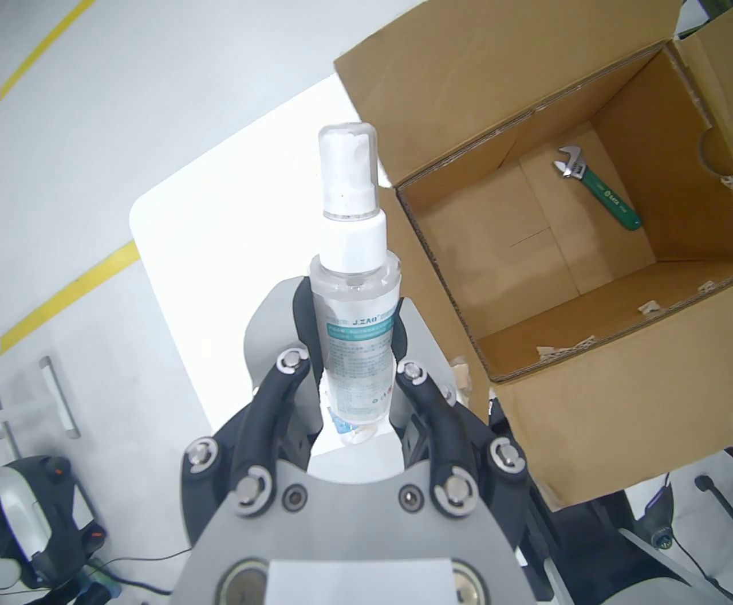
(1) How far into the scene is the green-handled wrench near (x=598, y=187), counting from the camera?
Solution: 37.4 centimetres
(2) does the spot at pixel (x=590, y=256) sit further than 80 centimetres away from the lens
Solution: no
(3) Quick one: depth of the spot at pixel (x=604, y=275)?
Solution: 38.8 centimetres
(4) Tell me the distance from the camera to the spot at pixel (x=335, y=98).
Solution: 44.7 centimetres
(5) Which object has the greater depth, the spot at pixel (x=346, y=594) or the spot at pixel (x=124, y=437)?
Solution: the spot at pixel (x=124, y=437)
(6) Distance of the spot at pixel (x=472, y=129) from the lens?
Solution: 25.8 centimetres
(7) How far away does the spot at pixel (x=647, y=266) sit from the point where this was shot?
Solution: 37.1 centimetres
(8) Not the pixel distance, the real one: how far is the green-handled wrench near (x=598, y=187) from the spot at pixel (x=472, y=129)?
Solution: 26.5 centimetres
